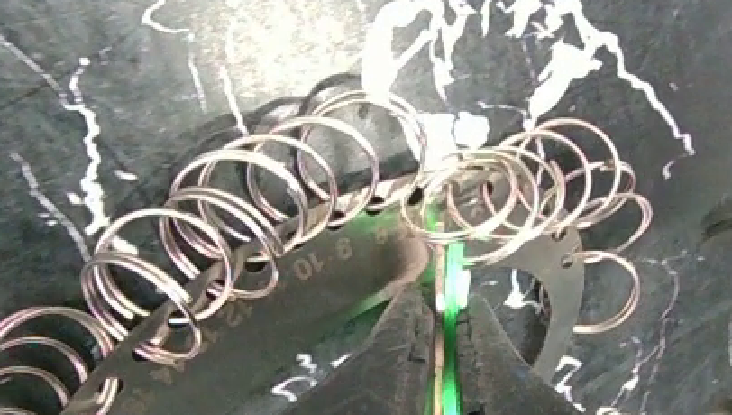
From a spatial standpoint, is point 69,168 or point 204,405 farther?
point 204,405

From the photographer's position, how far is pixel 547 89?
6.26 inches

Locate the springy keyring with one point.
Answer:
(211, 222)

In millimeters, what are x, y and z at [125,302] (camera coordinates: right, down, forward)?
(-41, 16, 141)

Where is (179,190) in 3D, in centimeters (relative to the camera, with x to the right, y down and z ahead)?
(-3.1, -0.3, 13.7)

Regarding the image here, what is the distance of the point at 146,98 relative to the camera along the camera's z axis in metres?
0.129

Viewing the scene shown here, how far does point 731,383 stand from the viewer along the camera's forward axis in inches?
8.83

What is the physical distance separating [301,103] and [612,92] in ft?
0.230

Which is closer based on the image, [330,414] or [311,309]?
[330,414]

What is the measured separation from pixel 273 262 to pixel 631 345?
0.105 metres

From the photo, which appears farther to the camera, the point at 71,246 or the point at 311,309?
the point at 311,309

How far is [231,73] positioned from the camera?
0.436 feet

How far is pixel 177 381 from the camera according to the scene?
149 millimetres

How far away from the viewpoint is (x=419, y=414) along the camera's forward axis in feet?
0.291

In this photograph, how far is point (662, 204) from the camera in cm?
18.5

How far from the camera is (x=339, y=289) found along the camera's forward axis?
6.08 inches

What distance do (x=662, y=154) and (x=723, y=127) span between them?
0.066 feet

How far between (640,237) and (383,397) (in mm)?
117
